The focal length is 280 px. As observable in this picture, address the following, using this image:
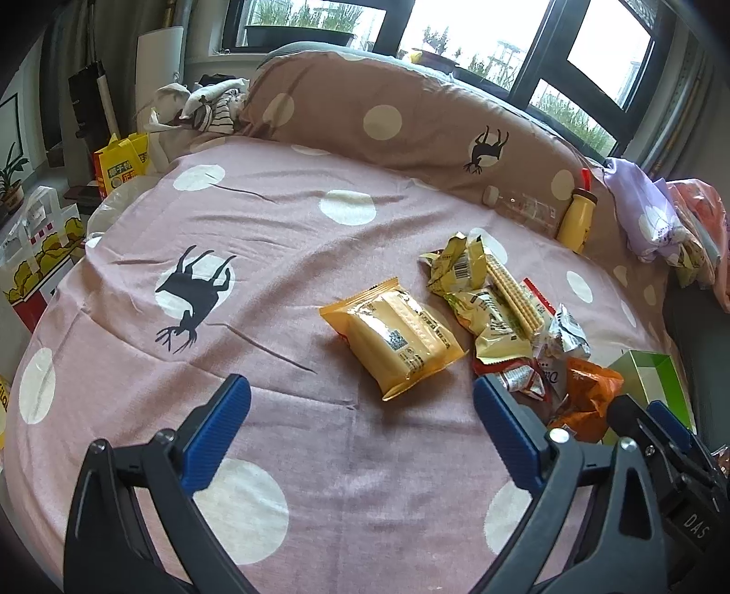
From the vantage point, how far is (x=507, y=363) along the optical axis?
0.686 feet

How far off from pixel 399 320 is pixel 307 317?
0.071m

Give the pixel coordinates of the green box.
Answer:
(648, 384)

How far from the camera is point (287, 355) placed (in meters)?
0.190

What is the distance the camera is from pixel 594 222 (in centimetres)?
45.3

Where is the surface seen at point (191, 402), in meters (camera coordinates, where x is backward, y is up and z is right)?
(-0.146, -0.066, -0.112)

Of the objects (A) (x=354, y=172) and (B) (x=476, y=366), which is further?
(A) (x=354, y=172)

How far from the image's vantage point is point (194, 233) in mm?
230

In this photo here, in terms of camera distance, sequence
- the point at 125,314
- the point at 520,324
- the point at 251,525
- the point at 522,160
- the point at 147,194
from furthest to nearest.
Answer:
the point at 522,160 > the point at 147,194 > the point at 520,324 > the point at 125,314 > the point at 251,525

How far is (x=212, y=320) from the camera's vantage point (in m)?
0.184

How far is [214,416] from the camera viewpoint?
0.246 feet

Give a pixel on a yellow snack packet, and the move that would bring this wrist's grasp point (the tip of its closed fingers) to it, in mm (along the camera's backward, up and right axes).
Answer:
[397,338], offset (-61, 8, 22)

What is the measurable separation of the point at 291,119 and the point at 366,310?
413 mm

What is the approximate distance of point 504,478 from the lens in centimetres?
16.2

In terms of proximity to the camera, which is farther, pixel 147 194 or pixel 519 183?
pixel 519 183

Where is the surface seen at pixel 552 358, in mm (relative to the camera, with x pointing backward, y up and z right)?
(-213, -55, 173)

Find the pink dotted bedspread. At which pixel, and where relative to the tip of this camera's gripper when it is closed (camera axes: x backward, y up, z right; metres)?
(274, 256), offset (-0.110, 0.073, -0.082)

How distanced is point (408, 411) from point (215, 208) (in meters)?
0.270

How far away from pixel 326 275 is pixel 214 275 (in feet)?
0.324

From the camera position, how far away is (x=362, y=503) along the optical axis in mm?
138
